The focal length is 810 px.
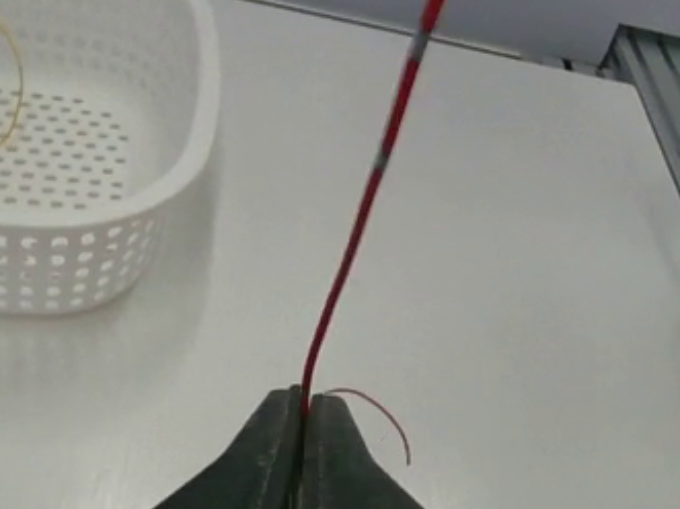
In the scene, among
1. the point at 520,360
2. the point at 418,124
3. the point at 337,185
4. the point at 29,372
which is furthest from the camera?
the point at 418,124

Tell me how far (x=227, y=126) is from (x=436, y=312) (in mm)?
187

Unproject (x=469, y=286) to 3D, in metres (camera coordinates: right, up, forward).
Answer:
(0.074, -0.019, 0.462)

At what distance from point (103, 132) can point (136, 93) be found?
32 millimetres

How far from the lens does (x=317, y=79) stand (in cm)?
58.5

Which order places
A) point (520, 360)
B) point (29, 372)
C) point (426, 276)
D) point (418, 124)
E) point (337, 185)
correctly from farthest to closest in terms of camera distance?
1. point (418, 124)
2. point (337, 185)
3. point (426, 276)
4. point (520, 360)
5. point (29, 372)

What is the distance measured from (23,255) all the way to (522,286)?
0.910 ft

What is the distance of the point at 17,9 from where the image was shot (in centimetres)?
48.1

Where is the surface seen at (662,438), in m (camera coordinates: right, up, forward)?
(0.168, -0.096, 0.412)

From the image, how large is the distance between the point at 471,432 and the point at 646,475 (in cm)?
9.1

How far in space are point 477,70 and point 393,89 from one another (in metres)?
0.087

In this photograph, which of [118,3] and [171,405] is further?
[118,3]

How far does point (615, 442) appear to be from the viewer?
0.403 m

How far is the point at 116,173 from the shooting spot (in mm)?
461

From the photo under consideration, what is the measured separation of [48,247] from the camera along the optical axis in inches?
12.87

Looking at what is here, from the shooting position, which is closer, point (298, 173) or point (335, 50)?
point (298, 173)

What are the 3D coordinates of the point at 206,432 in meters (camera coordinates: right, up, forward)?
(-0.060, -0.080, 0.355)

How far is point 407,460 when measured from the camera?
1.206 feet

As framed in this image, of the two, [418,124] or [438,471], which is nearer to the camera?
[438,471]

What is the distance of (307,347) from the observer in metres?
0.404

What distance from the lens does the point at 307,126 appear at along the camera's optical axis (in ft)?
1.771

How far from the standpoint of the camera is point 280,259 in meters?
0.444

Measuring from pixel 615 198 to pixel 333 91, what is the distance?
0.209 metres
